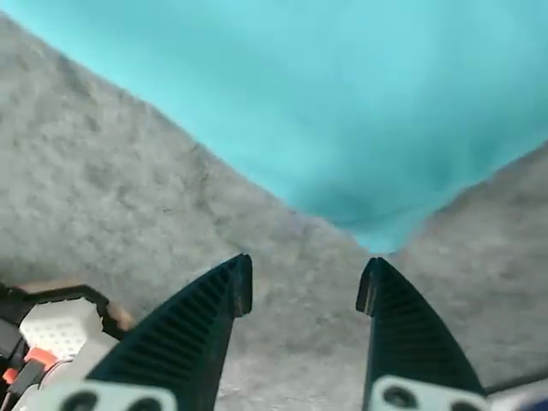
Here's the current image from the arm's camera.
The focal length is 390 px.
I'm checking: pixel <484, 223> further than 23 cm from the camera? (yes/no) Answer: No
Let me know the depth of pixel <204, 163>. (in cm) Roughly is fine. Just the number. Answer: 16
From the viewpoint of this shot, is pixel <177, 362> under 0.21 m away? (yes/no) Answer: Yes
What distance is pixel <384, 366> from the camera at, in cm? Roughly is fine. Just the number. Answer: 8
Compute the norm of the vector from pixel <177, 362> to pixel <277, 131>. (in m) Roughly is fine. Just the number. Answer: 0.09
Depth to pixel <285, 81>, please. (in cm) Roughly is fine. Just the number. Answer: 13
